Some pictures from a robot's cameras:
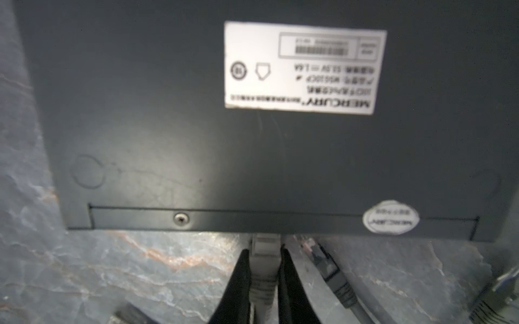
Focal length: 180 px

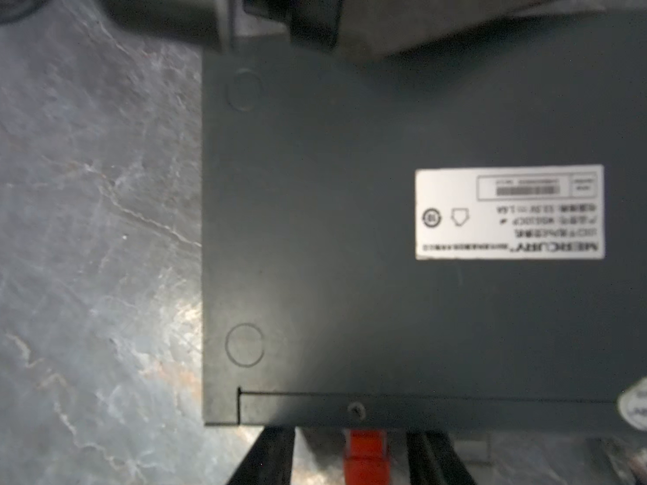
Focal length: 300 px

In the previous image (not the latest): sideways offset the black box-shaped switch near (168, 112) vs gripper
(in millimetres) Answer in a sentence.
The TCP must translate sideways to align with the black box-shaped switch near (168, 112), by 29 mm left.
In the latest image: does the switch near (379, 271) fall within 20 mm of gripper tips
Nope
